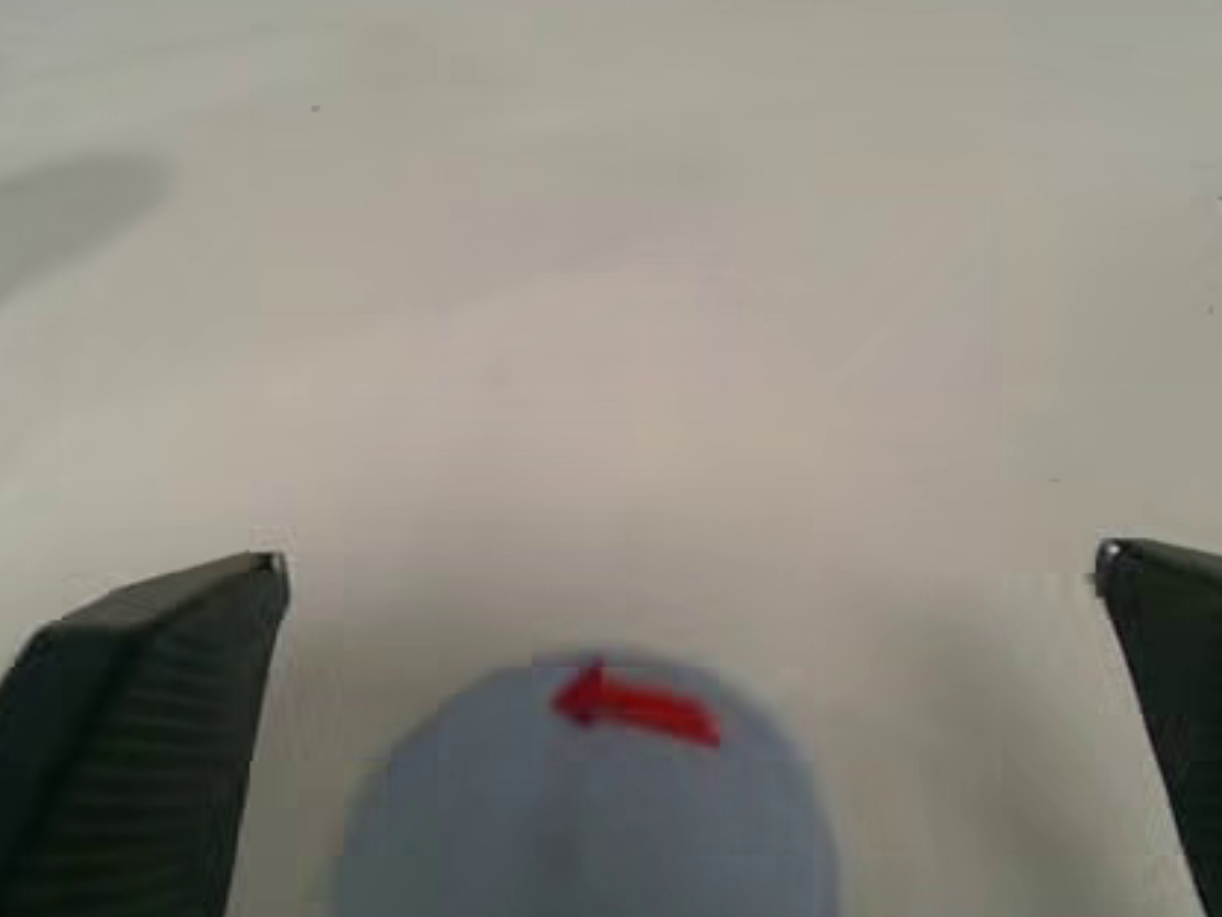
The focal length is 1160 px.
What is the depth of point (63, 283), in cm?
22.1
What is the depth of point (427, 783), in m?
0.109
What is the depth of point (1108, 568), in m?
0.098
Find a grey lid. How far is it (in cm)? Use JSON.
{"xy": [583, 903], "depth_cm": 9.8}
